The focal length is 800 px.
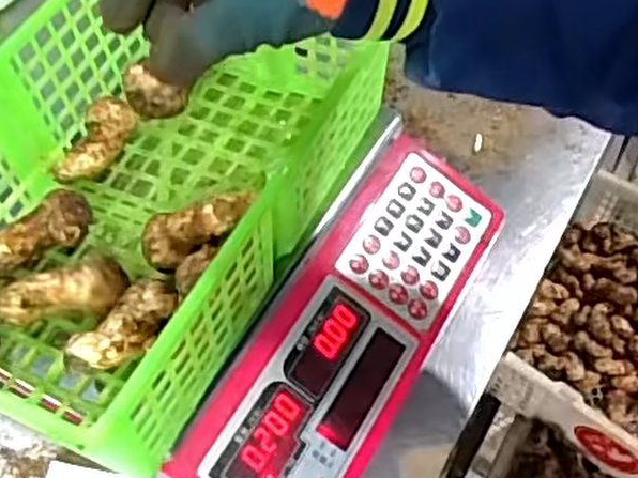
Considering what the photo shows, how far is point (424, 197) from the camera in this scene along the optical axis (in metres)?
0.591

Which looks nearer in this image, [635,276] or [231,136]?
[231,136]

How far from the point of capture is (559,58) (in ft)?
1.136

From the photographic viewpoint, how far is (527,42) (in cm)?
33.9

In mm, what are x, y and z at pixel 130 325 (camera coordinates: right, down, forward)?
(-108, 50, 455)

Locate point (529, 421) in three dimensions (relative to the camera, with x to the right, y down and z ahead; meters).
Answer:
(0.306, 0.267, 1.175)

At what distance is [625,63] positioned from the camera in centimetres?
34.9

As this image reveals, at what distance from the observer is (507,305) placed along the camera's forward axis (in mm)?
610

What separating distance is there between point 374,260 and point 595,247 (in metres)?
0.765

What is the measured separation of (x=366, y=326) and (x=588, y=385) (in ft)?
2.336

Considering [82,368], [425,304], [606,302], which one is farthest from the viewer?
[606,302]

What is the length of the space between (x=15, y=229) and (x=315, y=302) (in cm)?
19.8

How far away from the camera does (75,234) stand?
1.653 ft

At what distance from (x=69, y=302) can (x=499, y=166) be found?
1.276 feet

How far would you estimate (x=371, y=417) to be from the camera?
517 mm

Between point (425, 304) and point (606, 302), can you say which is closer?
point (425, 304)

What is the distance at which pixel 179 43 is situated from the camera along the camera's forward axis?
14.86 inches

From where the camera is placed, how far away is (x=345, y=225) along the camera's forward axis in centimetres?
55.8

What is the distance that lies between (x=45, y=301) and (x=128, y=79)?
0.462 feet

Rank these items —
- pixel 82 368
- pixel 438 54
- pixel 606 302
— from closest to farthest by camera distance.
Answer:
pixel 438 54, pixel 82 368, pixel 606 302

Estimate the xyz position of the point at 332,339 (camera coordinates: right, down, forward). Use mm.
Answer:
(9, 66, 527)

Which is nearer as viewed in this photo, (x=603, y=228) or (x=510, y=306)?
(x=510, y=306)

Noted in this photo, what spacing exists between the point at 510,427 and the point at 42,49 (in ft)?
2.894
